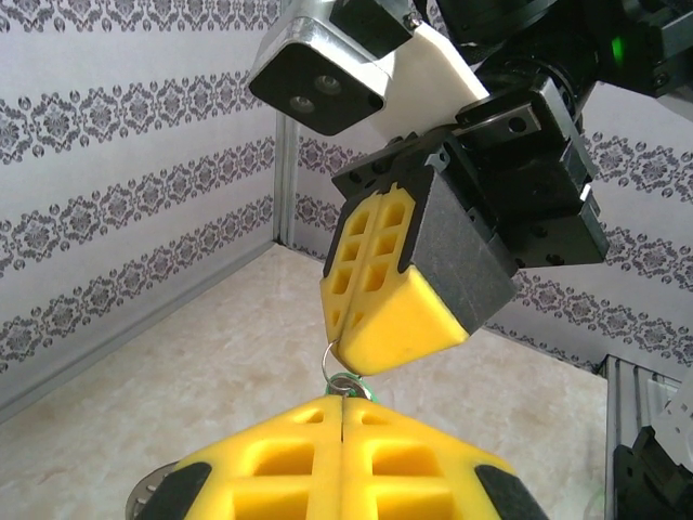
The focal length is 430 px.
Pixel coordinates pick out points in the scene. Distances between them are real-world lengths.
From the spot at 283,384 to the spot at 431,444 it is 60.5 cm.
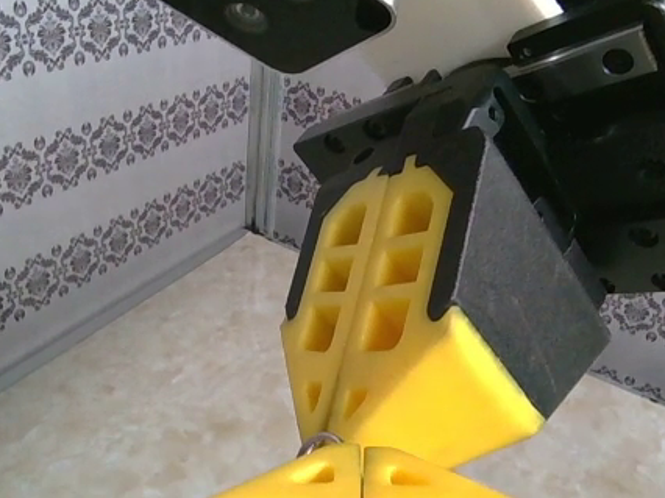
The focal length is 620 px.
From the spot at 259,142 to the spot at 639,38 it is 88.6 cm.
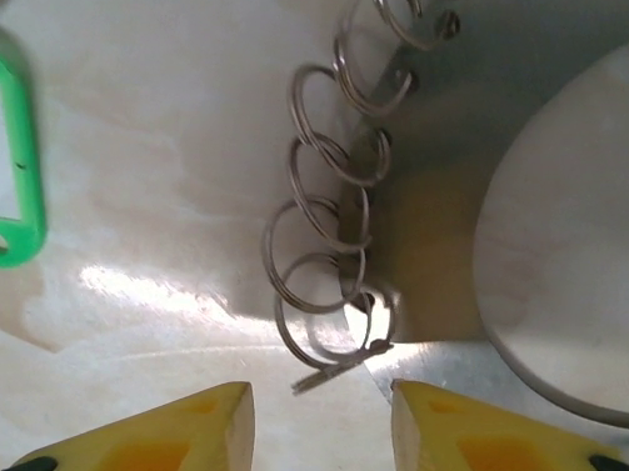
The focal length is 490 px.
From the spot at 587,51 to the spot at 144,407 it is 12.4 cm.
